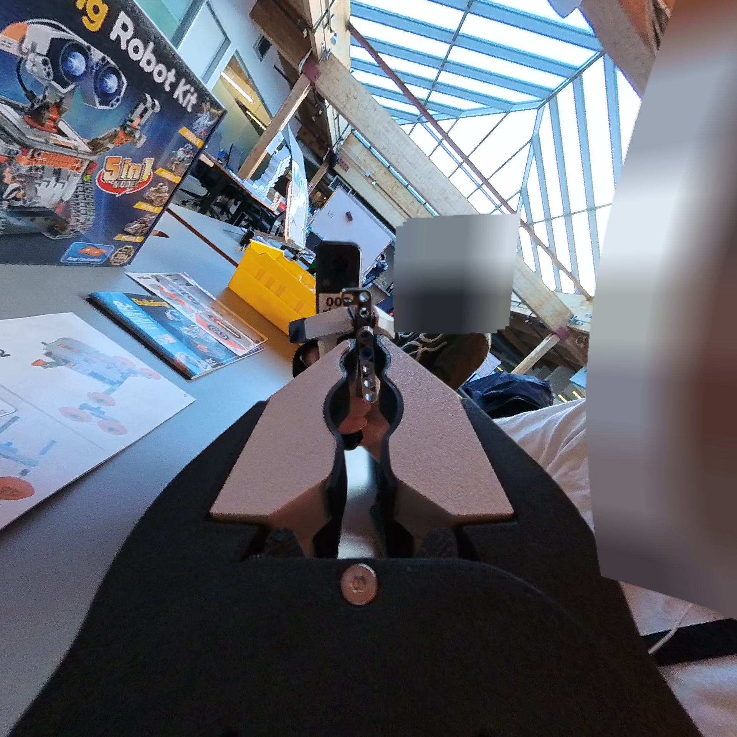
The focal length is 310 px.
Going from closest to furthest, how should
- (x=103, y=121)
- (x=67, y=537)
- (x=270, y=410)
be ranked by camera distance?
1. (x=270, y=410)
2. (x=67, y=537)
3. (x=103, y=121)

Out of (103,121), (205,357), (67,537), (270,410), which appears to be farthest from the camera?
(205,357)

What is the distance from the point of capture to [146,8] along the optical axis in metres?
3.773

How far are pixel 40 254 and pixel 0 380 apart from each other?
16.2 cm

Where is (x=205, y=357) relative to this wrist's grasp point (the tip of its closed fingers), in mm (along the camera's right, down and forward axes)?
(-185, 1, 199)

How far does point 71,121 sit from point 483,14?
6.459 m

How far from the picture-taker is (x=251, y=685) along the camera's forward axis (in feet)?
0.133

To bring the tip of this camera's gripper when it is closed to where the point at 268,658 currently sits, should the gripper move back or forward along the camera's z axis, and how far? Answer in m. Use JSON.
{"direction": "back", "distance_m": 0.110}

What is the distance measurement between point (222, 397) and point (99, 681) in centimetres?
30.7

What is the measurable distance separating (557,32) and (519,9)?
57.8 cm

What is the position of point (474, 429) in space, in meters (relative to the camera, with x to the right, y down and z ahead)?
(0.029, 0.017, 0.084)

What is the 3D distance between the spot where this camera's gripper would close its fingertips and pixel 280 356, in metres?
0.399

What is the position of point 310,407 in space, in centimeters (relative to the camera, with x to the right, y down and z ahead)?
(-1.7, 1.2, 9.3)

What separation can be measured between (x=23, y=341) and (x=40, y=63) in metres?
0.173

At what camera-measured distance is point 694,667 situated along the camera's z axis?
0.195 m

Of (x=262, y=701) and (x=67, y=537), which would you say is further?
(x=67, y=537)

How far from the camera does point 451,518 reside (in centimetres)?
6.4

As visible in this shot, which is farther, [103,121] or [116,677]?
[103,121]

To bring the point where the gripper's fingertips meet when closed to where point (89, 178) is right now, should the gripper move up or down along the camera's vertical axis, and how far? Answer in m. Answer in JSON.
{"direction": "up", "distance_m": 0.148}

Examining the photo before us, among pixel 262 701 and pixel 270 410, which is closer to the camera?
pixel 262 701

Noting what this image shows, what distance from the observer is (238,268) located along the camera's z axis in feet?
1.933

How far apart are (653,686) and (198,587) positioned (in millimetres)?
68

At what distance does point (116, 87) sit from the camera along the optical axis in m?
0.231

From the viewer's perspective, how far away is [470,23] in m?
4.486

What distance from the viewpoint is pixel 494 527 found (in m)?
0.062

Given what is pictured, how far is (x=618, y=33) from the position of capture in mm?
1799

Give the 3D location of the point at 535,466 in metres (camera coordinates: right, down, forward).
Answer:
(0.040, 0.023, 0.074)
